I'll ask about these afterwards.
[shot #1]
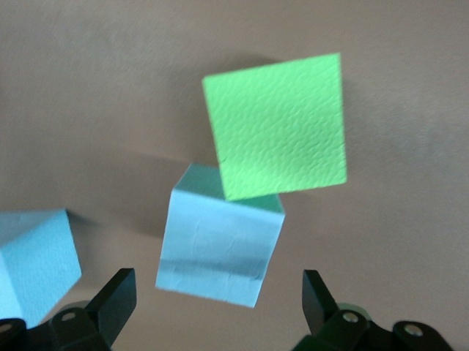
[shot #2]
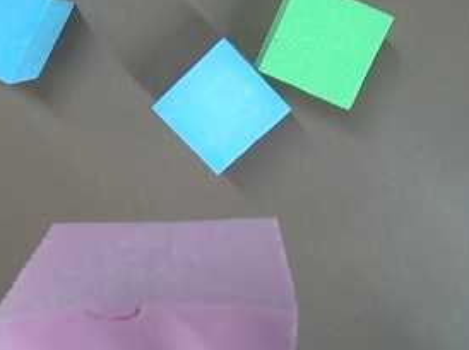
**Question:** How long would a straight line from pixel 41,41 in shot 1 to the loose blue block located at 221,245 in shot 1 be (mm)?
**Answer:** Around 172 mm.

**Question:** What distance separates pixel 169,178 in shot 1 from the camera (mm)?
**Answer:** Around 205 mm.

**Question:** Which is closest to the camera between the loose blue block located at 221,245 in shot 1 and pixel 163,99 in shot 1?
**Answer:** The loose blue block located at 221,245 in shot 1.

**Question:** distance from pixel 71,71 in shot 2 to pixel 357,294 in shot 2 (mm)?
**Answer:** Around 262 mm.

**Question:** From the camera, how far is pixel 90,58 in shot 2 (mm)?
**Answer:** Around 455 mm.

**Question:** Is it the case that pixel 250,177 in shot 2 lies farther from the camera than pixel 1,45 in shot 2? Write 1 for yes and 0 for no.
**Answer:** 1

